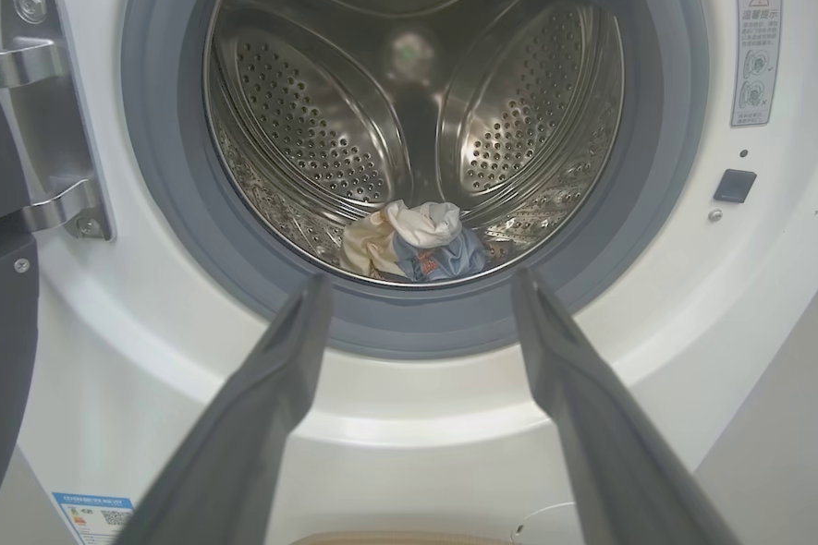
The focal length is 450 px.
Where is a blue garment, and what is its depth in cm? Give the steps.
Location: (448, 261)
Endpoints: (398, 259), (485, 252)
Apparent size = sqrt((485 - 398)^2 + (259 - 252)^2) = 87 px
Actual size: about 8.4 cm
Distance from the camera = focal length * actual size / apparent size = 450 * 8.4 / 87 = 43.4 cm
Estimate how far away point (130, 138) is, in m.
0.244
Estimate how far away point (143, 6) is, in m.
0.212
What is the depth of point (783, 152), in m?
0.279
